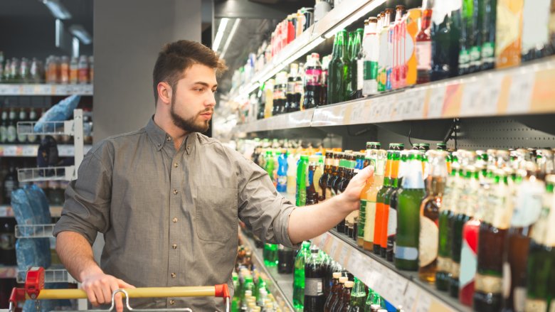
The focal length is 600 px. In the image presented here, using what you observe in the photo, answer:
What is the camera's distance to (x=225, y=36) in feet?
20.9

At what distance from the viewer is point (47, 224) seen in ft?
14.9

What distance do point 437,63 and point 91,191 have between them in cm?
153

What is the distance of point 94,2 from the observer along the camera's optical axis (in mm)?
4344

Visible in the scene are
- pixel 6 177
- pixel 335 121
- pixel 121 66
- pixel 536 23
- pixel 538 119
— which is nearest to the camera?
pixel 536 23

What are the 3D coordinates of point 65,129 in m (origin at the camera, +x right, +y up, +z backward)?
(-1.50, 0.19, -4.26)

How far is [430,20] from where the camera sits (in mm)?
1634

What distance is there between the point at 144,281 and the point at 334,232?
791mm

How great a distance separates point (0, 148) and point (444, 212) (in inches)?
200

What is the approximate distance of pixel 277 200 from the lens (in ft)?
8.36

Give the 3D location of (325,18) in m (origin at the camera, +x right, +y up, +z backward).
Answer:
(0.21, 0.61, -2.68)

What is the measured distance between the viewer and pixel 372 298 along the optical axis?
2609 millimetres

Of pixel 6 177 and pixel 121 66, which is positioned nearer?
pixel 121 66

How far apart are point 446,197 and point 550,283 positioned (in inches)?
15.2

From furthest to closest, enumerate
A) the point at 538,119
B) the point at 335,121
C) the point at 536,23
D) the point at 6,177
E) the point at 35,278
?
1. the point at 6,177
2. the point at 335,121
3. the point at 35,278
4. the point at 538,119
5. the point at 536,23

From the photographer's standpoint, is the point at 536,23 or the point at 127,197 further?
the point at 127,197

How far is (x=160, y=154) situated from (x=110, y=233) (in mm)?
385

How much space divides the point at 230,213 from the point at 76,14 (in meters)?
5.84

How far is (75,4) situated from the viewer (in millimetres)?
7430

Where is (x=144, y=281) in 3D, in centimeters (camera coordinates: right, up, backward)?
(-53, -50, -241)

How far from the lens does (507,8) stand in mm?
1307

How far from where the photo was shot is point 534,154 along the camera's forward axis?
1531 millimetres

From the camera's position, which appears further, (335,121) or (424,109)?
(335,121)
